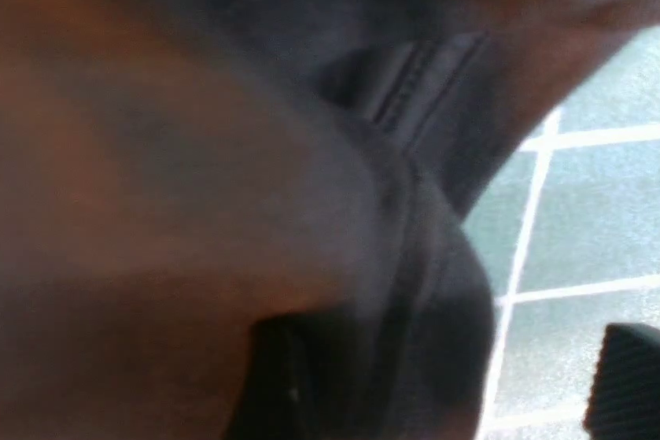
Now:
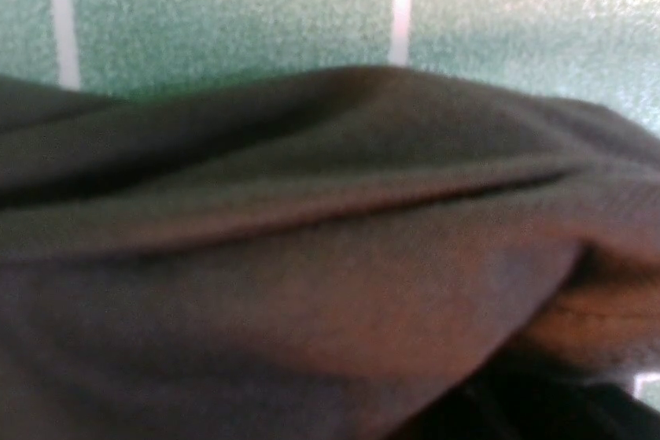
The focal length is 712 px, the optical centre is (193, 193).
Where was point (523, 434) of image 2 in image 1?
on the gripper
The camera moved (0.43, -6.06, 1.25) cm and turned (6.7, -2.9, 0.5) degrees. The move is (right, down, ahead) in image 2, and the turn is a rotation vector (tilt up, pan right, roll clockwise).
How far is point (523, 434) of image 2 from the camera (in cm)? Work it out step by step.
Same point in image 1: it moves with the camera, so can't triangulate
Depth ≈ 8.4 cm
